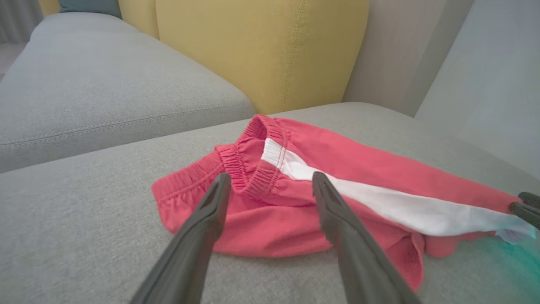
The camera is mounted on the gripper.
- What margin of depth does pixel <190, 102> have over pixel <185, 163> (inches)?
- Around 9.2 in, I think.
- How far from pixel <190, 102> is pixel <60, 23> (inches)?
- 53.3 in
- how far away is pixel <60, 23> from the camera in this shot
(in inches)
- Looks like 44.2 in.
- How far does the camera sit from pixel <223, 108> (inches)?
- Estimated at 20.0 in.
- Find the depth of pixel <472, 233>. (in inches)
- Depth: 7.6 in.
- Estimate the distance from the camera to pixel <466, 20>. (in inches)
- About 24.0 in.
- Does pixel <304, 281> fall at a range of less than 2.8 in from the camera? Answer yes or no.
- no
- If I drew a straight line from pixel <472, 233> to pixel <466, 20>, how long would it be (inches)?
- Around 29.7 in, point to point.
